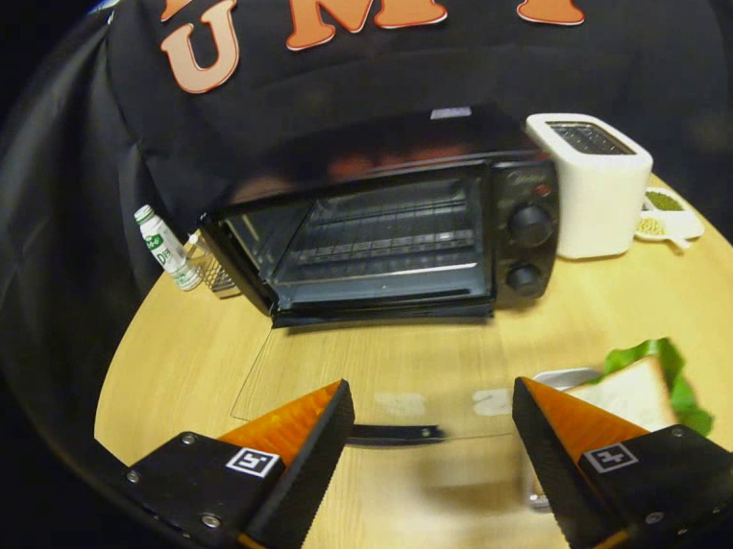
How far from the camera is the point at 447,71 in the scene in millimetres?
508

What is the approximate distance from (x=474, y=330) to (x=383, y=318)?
9.6 cm

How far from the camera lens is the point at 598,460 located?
2.15 inches

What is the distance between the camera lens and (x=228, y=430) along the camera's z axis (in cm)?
29.4

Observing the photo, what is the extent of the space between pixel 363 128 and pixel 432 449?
404 millimetres

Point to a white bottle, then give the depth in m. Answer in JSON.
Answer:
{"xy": [162, 247], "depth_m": 0.456}

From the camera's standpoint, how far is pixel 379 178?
0.226 meters

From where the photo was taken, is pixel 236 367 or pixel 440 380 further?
pixel 236 367

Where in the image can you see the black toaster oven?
(420, 227)

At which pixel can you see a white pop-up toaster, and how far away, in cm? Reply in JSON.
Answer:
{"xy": [598, 184], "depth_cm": 25.2}

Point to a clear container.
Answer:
(213, 271)

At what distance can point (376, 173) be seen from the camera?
23.2 cm

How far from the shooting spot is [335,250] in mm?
402

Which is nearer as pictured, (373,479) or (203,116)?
(373,479)

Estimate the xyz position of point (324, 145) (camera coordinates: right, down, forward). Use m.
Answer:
(-0.054, -0.165, 0.328)

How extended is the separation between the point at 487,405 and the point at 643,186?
321 millimetres

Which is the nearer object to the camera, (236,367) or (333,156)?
(333,156)

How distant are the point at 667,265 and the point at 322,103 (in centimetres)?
75.6

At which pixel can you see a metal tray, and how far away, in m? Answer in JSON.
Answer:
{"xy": [559, 377], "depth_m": 0.203}

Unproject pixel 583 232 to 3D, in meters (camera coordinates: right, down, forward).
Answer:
(0.253, -0.055, 0.304)

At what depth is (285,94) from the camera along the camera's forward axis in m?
0.612

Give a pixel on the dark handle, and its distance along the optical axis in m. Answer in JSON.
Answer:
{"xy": [393, 432], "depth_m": 0.234}

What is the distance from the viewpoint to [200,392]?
0.342m
